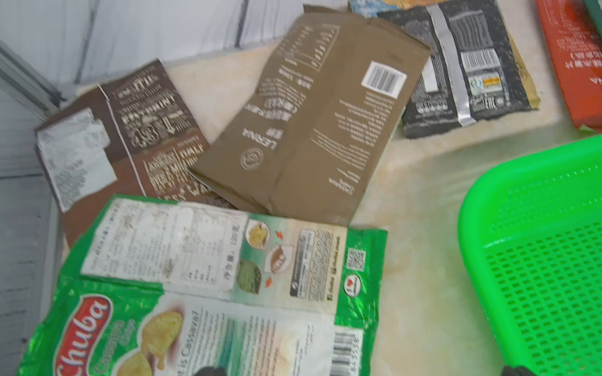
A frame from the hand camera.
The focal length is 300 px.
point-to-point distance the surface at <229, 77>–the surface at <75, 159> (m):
0.193
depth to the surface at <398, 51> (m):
0.342
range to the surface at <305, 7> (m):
0.404
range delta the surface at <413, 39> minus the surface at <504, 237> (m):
0.079
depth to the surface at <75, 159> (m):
0.377
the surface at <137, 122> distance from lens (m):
0.393
